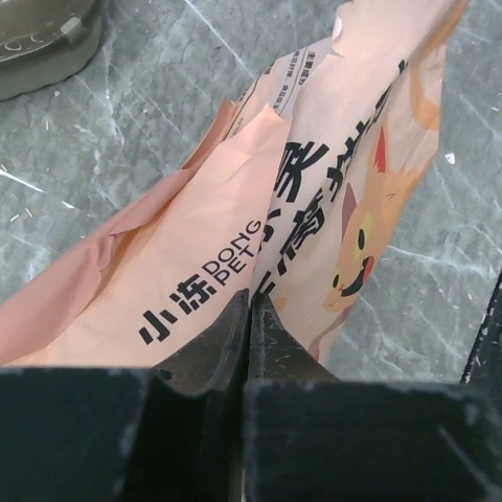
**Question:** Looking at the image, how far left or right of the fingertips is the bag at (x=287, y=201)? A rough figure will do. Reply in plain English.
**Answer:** To line the gripper up with the bag, it needs to move 1cm right.

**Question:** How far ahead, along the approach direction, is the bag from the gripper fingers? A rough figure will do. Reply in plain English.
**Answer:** The forward offset of the bag from the gripper's fingertips along the gripper's axis is 3cm.

